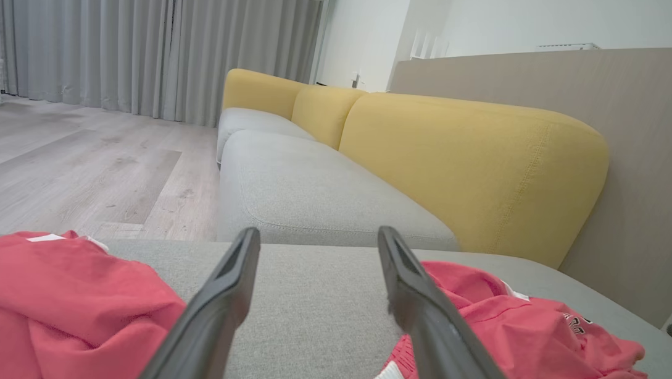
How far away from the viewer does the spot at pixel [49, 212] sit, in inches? Around 38.3 inches.
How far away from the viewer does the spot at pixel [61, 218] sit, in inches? Around 37.7 inches.
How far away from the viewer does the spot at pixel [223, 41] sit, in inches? Around 125.4 inches.
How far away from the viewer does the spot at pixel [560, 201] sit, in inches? Around 29.5 inches.
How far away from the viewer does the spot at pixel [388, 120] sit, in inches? Around 50.7 inches.
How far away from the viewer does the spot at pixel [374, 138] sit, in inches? Around 53.7 inches.
